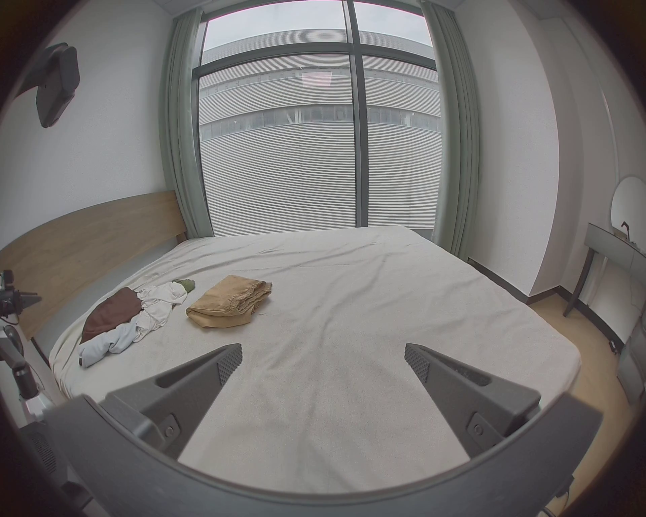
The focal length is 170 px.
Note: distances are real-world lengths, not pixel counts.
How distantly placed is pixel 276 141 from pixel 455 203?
158.5 cm

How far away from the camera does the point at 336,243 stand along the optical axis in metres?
1.048

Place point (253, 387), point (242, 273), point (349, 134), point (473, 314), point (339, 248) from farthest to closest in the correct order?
point (349, 134), point (339, 248), point (242, 273), point (473, 314), point (253, 387)

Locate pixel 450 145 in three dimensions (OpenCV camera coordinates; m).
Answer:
(1.049, -0.922, 1.057)

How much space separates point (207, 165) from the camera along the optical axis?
1.256 metres

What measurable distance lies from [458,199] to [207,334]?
186.9 centimetres

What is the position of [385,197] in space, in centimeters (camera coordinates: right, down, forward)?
(52.6, -51.0, 135.0)

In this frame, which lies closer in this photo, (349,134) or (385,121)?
(385,121)

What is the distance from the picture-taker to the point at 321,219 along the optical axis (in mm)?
1500

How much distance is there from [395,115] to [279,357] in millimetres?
1692

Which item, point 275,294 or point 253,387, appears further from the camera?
point 275,294

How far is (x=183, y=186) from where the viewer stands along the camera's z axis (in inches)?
45.91

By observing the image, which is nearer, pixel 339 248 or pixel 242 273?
pixel 242 273

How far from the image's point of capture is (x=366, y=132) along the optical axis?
3.708ft

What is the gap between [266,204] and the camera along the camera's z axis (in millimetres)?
1420

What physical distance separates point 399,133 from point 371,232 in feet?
2.818

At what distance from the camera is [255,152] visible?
1.256m

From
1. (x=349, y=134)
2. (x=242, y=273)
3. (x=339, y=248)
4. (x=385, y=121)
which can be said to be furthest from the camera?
(x=349, y=134)

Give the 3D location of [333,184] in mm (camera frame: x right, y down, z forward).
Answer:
(101, -631, 1404)

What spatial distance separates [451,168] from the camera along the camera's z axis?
1128 millimetres

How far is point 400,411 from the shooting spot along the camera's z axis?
229mm

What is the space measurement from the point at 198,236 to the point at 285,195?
0.882 metres

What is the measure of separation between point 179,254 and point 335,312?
1.182 m
